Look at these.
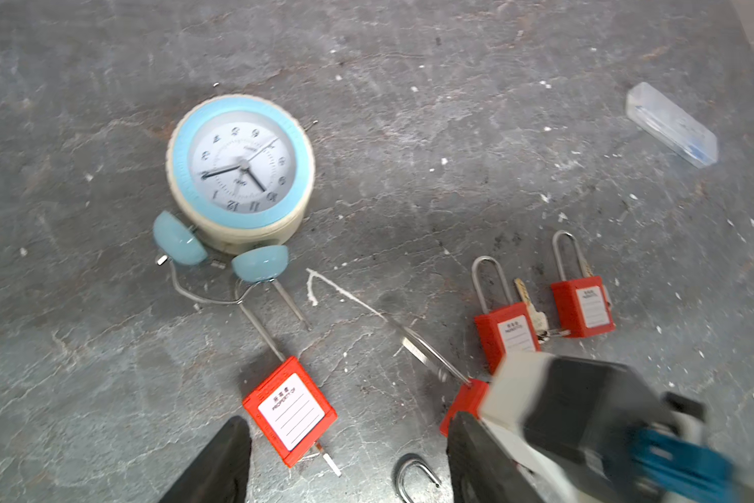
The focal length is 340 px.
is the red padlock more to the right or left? Right.
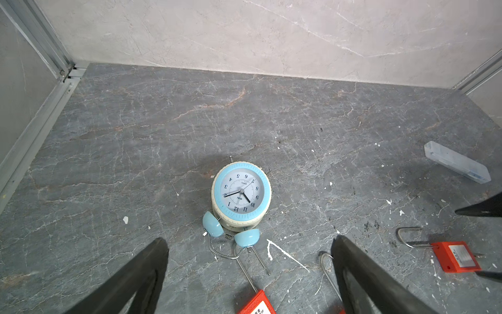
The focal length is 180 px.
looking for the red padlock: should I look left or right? Right.
